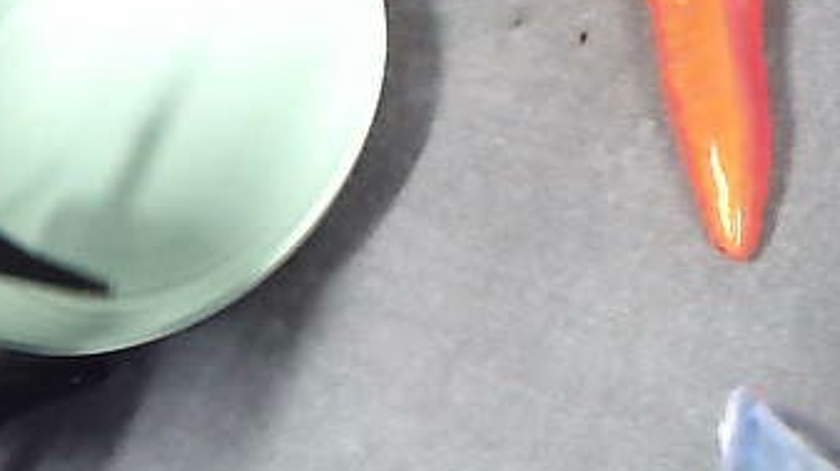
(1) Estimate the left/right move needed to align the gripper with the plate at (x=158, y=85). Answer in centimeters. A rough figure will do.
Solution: 7 cm to the left
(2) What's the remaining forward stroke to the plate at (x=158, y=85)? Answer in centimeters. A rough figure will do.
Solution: 30 cm
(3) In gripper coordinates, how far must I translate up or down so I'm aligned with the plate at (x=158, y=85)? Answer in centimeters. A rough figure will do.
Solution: 4 cm down
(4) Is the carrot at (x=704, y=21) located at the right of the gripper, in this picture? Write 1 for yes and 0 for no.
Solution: 1
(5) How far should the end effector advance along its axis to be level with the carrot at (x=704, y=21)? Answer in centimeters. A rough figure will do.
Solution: 21 cm
